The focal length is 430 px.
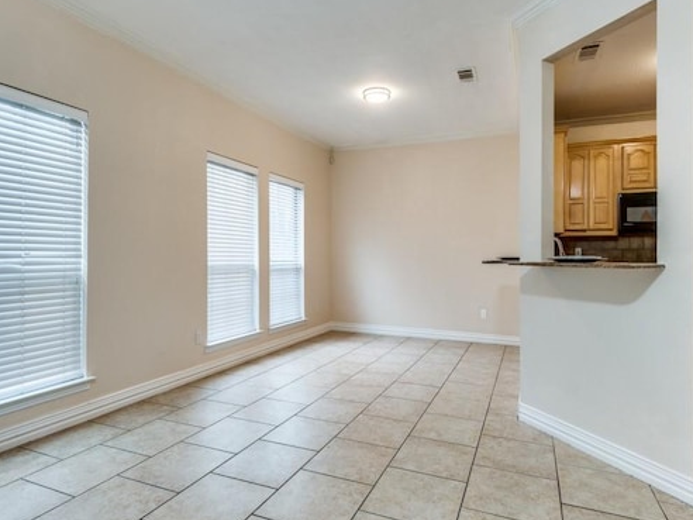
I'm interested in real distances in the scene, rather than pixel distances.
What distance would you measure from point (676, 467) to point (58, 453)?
3.32 meters

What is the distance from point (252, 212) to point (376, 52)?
2.21m

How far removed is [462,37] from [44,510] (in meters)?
3.86

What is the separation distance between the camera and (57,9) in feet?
9.45

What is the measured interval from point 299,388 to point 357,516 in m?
1.93

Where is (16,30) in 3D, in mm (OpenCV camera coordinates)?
(-1982, -1374, 2678)

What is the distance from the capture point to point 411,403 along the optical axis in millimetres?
3304

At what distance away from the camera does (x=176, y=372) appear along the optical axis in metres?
3.77

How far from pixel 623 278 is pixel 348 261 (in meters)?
4.47

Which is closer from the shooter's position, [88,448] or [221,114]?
[88,448]

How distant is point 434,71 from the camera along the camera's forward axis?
12.7ft

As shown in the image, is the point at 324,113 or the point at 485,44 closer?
the point at 485,44

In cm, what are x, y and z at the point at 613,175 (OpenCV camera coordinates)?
(293, -92, 463)

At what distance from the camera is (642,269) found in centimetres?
210

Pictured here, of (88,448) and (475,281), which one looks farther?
(475,281)

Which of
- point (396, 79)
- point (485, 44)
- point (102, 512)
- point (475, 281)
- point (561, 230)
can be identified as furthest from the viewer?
point (475, 281)

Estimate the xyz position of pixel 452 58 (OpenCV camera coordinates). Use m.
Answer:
(0.90, -1.68, 3.63)

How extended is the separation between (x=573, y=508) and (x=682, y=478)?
1.84ft

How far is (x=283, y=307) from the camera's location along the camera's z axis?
550 centimetres

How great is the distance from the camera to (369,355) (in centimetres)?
492

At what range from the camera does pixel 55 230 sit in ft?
9.45

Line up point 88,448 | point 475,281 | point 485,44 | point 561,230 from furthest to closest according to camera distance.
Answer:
point 475,281 → point 561,230 → point 485,44 → point 88,448

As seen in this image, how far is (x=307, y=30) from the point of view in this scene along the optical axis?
324 centimetres
